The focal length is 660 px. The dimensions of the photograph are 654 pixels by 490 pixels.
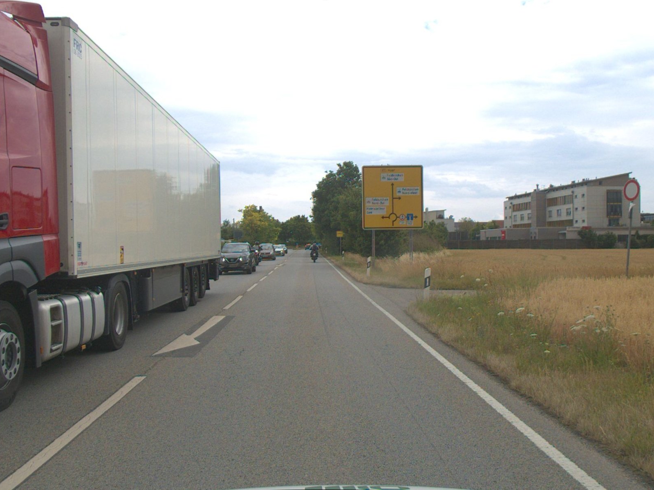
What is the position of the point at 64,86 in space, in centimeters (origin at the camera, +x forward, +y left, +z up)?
(763, 305, 175)

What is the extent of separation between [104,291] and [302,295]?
10.5 meters

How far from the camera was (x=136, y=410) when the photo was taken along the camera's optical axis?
19.6 feet

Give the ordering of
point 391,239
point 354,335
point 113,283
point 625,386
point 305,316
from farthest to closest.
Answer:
1. point 391,239
2. point 305,316
3. point 354,335
4. point 113,283
5. point 625,386

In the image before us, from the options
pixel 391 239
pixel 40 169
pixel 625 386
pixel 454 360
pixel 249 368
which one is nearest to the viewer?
pixel 625 386

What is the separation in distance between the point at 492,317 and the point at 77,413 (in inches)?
337

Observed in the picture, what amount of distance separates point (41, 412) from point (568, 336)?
674cm

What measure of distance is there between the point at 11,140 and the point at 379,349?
5.77 meters

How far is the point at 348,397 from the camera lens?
6577 mm

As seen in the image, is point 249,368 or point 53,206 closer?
point 53,206

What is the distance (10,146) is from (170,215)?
737 centimetres

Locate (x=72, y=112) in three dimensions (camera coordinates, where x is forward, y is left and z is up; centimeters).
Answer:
(803, 311, 155)

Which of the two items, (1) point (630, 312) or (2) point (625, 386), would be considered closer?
(2) point (625, 386)

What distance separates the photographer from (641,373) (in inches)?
279

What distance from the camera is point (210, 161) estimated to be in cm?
1883

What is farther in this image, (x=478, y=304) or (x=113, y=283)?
(x=478, y=304)

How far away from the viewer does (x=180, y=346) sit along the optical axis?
9759 millimetres

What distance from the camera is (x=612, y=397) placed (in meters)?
6.03

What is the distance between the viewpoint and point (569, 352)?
8502 mm

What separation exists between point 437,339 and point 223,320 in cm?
460

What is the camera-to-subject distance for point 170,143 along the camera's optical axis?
13.3 meters

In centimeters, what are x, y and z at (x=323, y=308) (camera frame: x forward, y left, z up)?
(1558, 8, -143)

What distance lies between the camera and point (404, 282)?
25.6 meters
